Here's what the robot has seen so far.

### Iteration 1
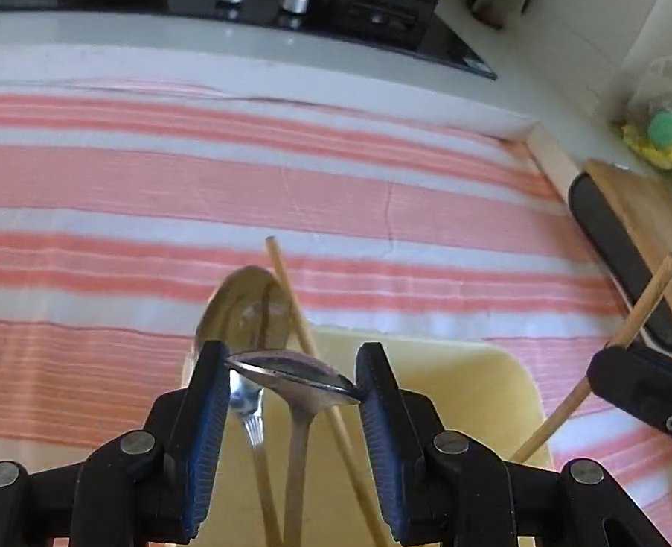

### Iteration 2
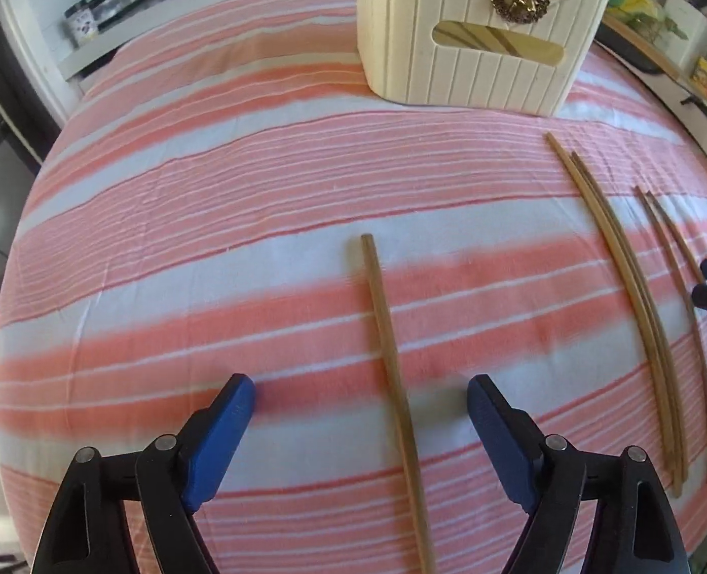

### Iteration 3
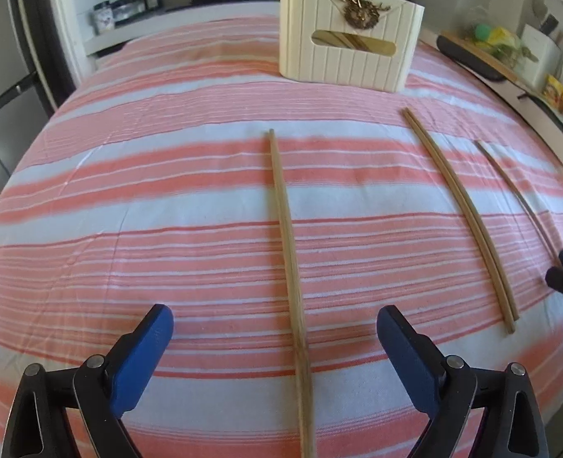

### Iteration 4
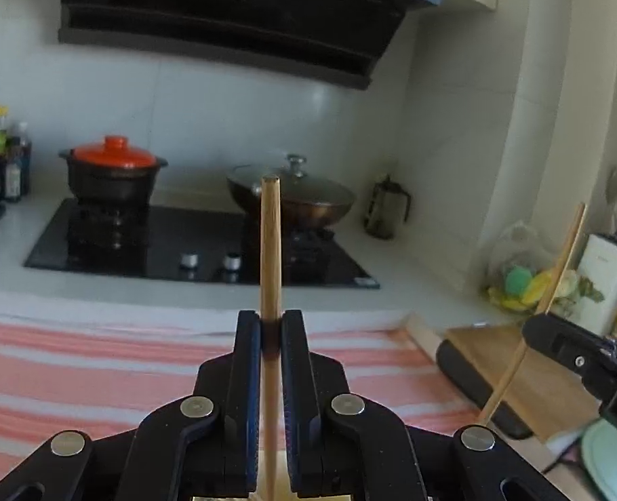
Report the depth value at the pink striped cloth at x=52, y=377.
50.1 cm
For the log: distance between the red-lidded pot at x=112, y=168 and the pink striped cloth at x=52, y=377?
44.7 cm
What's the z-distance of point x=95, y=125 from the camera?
102.2 cm
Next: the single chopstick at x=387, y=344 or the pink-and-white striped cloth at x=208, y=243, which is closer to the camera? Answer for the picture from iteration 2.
The single chopstick
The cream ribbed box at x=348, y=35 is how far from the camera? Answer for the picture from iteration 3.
21.1 cm
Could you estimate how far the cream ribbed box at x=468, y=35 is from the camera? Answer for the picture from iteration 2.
13.1 cm
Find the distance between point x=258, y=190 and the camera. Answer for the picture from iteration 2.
15.3 cm
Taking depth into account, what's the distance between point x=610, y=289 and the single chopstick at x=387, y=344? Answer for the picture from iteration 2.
12.8 cm
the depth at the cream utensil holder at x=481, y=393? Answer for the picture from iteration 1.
21.7 cm
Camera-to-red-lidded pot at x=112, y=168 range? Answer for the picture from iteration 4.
77.0 cm
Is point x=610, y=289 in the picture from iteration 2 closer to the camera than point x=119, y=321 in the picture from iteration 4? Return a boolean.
True
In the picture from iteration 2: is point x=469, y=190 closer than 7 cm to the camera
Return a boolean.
False
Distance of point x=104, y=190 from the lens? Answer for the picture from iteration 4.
79.4 cm
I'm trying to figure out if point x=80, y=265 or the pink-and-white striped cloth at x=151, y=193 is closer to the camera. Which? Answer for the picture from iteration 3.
Point x=80, y=265
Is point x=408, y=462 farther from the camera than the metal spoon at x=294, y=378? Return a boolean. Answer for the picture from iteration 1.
False
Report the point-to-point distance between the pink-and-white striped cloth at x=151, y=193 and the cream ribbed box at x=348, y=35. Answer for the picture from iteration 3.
25.0 cm
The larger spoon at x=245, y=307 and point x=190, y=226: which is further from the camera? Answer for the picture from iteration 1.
Point x=190, y=226
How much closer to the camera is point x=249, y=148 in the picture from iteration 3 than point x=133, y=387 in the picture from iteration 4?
36.4 cm
